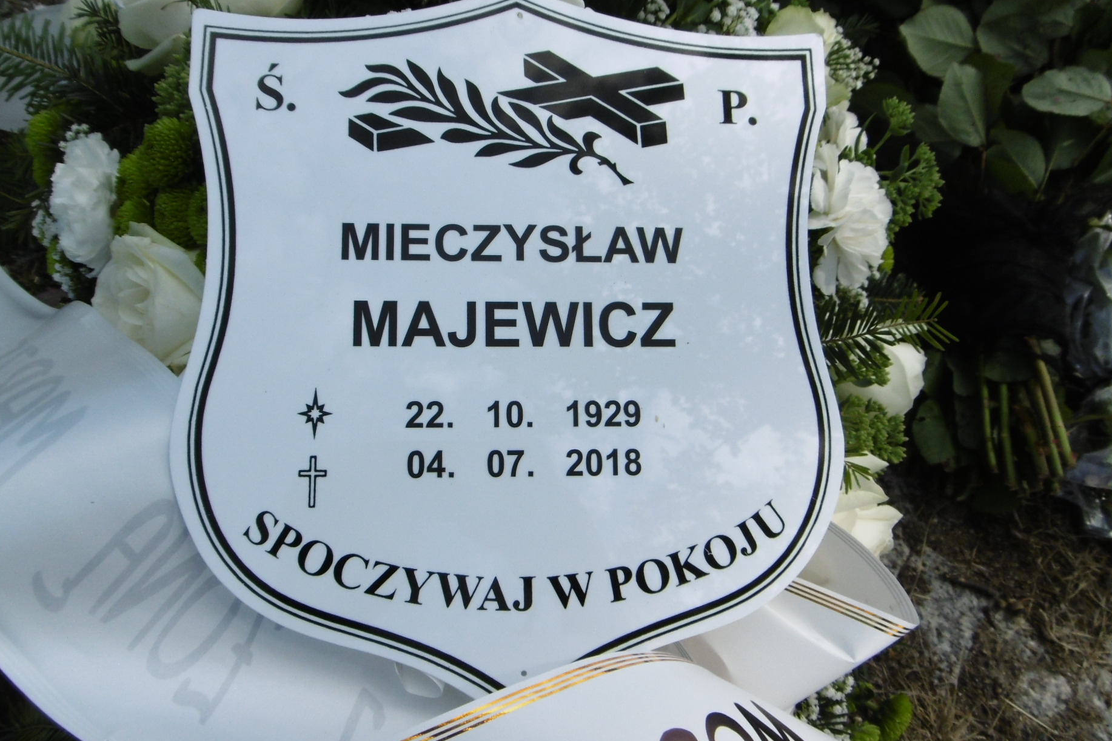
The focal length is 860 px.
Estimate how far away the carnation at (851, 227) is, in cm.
39.5
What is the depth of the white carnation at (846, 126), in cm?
41.0
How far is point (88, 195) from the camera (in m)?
0.38
